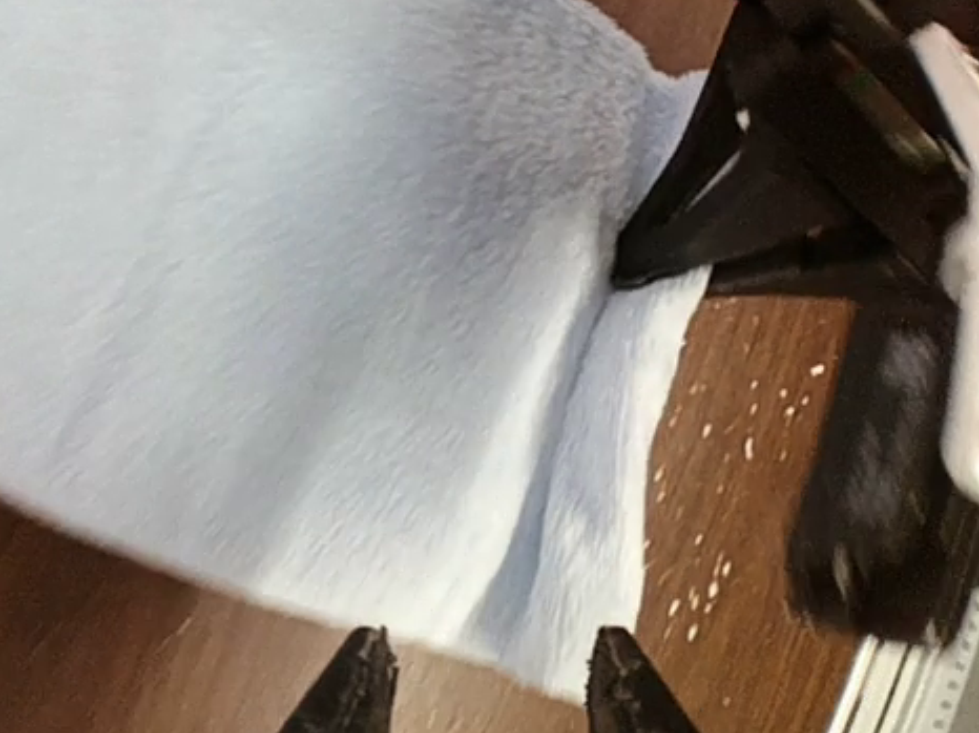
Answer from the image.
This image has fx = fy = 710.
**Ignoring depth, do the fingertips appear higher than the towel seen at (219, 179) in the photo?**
No.

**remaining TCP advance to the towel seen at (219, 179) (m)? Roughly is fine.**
Estimated 0.08 m.

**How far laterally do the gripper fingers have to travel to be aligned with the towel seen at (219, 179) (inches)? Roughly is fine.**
My estimate is 2 in left.

